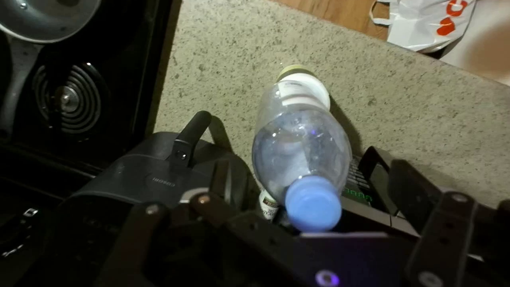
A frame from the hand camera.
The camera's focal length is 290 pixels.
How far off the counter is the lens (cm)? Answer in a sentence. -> The camera is 61.1 cm above the counter.
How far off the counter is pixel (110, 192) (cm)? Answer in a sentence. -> Measured up from the counter, pixel (110, 192) is at 27.3 cm.
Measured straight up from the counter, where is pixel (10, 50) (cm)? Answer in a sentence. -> Relative to the counter, the height of pixel (10, 50) is 12.0 cm.
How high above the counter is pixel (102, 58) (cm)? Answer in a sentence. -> Measured up from the counter, pixel (102, 58) is at 5.8 cm.
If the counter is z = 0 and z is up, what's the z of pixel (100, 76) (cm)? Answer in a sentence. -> Measured up from the counter, pixel (100, 76) is at 5.7 cm.
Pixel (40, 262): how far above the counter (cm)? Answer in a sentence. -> Pixel (40, 262) is 28.0 cm above the counter.
